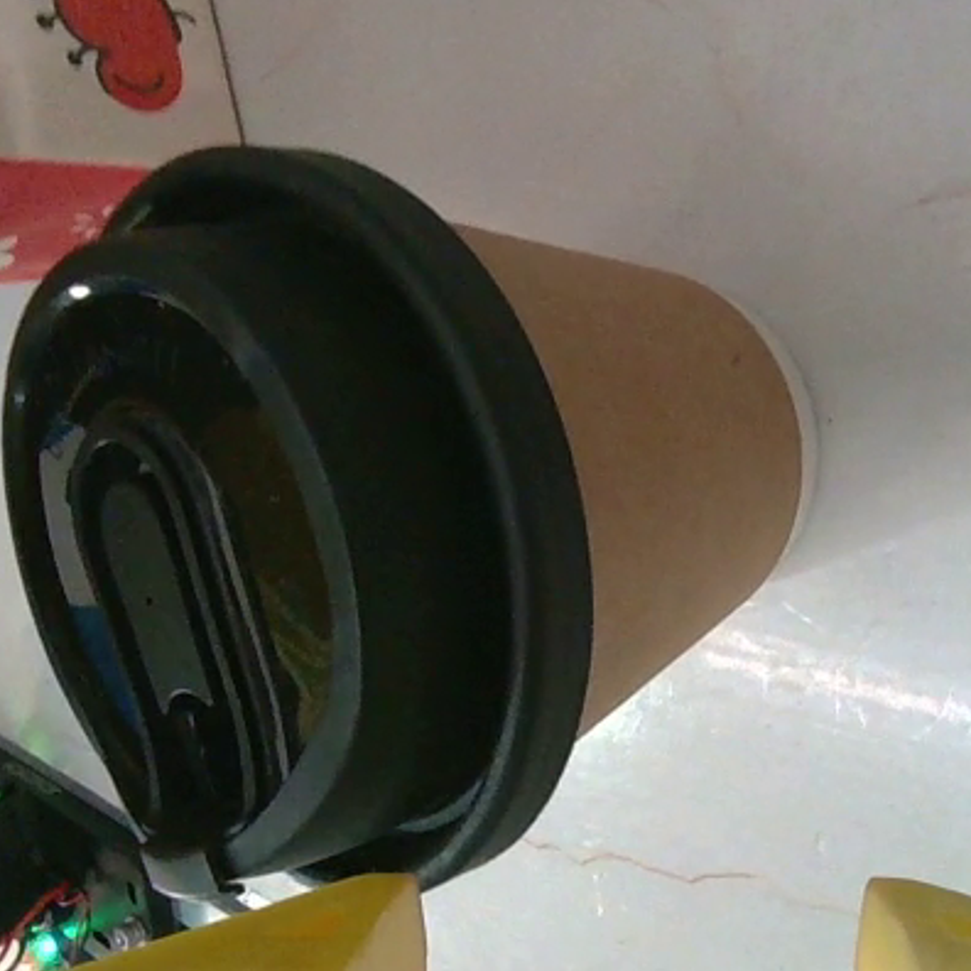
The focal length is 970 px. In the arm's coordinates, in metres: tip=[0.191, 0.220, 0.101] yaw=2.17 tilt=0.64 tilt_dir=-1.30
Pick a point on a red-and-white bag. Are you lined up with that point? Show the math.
Red-and-white bag: at (8, 111)
Spot straight below the gripper: (943, 662)
Gap right in the image ≈ -0.177 m
Gap up in the image ≈ 0.098 m
Image right, in the arm's axes = (cos(yaw), sin(yaw)) = (cos(2.17), sin(2.17)) = (-0.564, 0.826)
Image up, in the arm's axes = (-sin(yaw), cos(yaw)) = (-0.826, -0.564)
Move = gap right × image right + gap up × image up = -0.177 × (-0.564, 0.826) + 0.098 × (-0.826, -0.564) = (0.019, -0.201) m
Goal = tip + move = (0.191, 0.220) + (0.019, -0.201) = (0.210, 0.019) m
Length of the move = √(0.019² + (-0.201)²) = 0.202 m
Lined up (within 0.02 m)? 0.202 ≥ 0.02, so no
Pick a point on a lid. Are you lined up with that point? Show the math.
Lid: at (293, 486)
Spot straight below the gripper: (943, 662)
Gap right in the image ≈ -0.029 m
Gap up in the image ≈ 0.043 m
Image right, in the arm's axes = (cos(yaw), sin(yaw)) = (cos(2.17), sin(2.17)) = (-0.564, 0.826)
Image up, in the arm's axes = (-sin(yaw), cos(yaw)) = (-0.826, -0.564)
Move = gap right × image right + gap up × image up = -0.029 × (-0.564, 0.826) + 0.043 × (-0.826, -0.564) = (-0.019, -0.048) m
Goal = tip + move = (0.191, 0.220) + (-0.019, -0.048) = (0.172, 0.172) m
Length of the move = √((-0.019)² + (-0.048)²) = 0.052 m
Lined up (within 0.02 m)? 0.052 ≥ 0.02, so no
